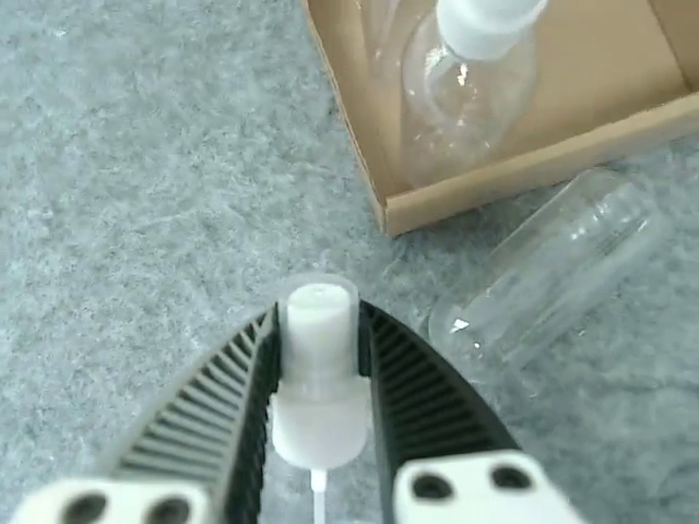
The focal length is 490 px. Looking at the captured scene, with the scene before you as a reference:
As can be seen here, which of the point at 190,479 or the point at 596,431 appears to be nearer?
the point at 190,479

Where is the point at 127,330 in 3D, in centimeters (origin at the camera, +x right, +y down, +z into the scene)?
(-11.7, 3.3, 25.9)

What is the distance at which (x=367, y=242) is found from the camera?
249 mm

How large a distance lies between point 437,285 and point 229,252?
10.8 centimetres

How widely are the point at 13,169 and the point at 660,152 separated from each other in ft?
1.084

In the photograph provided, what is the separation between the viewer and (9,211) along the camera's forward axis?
278 millimetres

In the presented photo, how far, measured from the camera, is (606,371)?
0.662 ft

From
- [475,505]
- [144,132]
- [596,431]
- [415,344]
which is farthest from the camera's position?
[144,132]

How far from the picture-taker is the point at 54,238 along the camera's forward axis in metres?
0.271

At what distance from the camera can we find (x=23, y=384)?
26.2 centimetres

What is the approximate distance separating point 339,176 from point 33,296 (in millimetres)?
178

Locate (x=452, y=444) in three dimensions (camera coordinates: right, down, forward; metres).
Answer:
(0.018, 0.031, 0.086)

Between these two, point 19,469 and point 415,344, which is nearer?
point 415,344

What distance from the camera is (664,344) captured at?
7.85 inches

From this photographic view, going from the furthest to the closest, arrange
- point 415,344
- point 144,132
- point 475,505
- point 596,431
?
point 144,132, point 596,431, point 415,344, point 475,505

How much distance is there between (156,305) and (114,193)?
6.7 cm

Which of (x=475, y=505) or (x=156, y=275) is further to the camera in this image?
(x=156, y=275)

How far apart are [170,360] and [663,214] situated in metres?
0.237

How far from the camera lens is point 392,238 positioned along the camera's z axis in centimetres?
24.7

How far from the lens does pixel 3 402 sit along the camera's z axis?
263mm

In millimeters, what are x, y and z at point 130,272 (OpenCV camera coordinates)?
(-117, 2, 263)

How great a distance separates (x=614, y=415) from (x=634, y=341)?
0.031m

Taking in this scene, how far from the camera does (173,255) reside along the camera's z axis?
0.858ft
